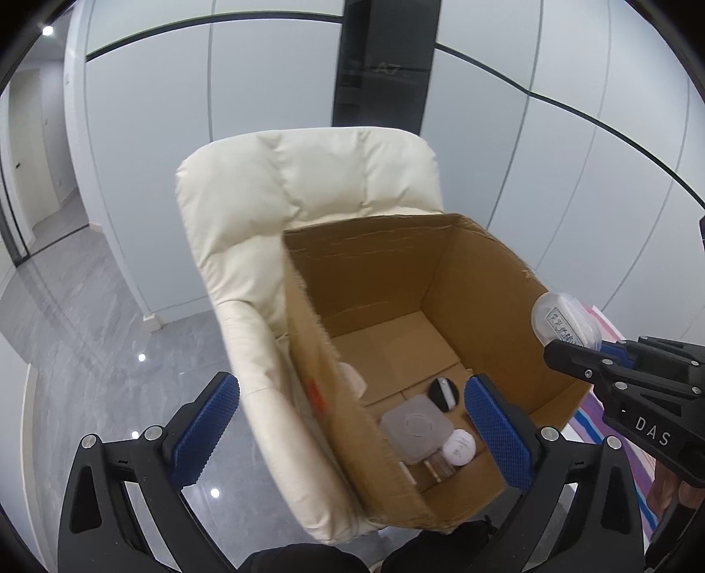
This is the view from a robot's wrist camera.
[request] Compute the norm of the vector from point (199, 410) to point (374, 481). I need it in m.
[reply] Approximately 0.167 metres.
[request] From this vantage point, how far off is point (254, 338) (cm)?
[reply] Approximately 31.6 centimetres.
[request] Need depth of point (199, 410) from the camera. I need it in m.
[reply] Approximately 0.075 metres.
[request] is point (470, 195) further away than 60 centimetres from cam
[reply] Yes.
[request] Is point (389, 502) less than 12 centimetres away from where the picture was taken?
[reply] No.
